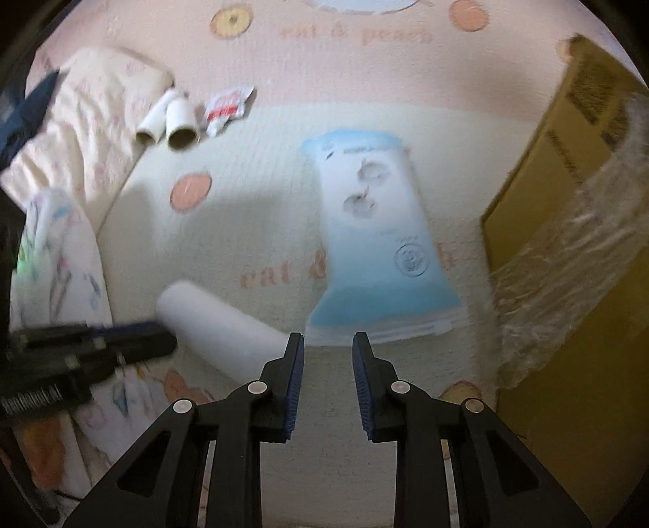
Tell me the distance from the viewpoint to pixel column 289, row 185.
21 cm.
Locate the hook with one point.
Not in frame.
Where in the image can you see a light-blue wipes pack?
column 372, row 226
Give the pixel coordinates of the red-and-white sachet.
column 226, row 105
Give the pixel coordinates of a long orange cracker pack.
Not in this picture.
